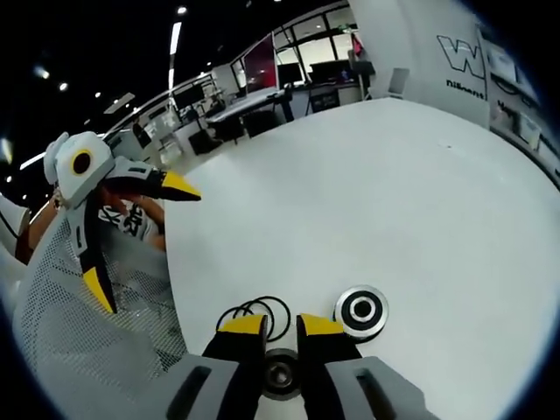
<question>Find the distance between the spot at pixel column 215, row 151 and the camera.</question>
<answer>297.3 centimetres</answer>
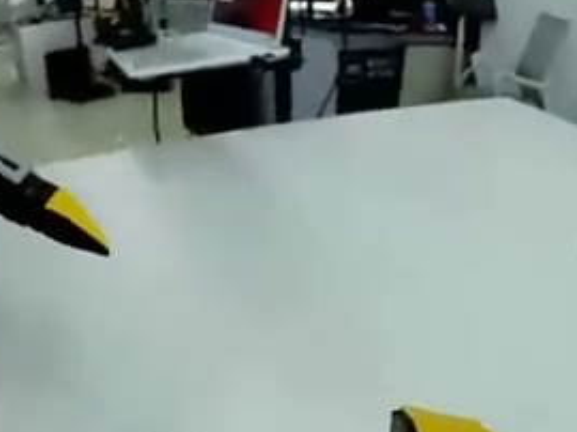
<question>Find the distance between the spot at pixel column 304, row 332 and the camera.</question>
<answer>32.5 centimetres</answer>
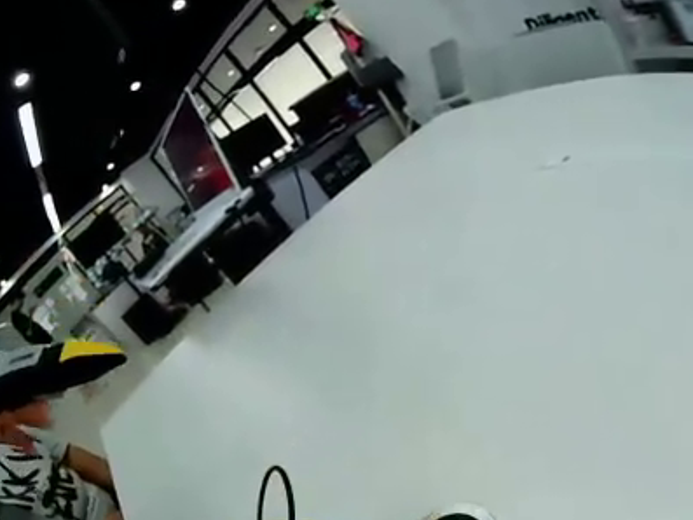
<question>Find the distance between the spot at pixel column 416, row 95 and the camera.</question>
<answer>217.0 centimetres</answer>
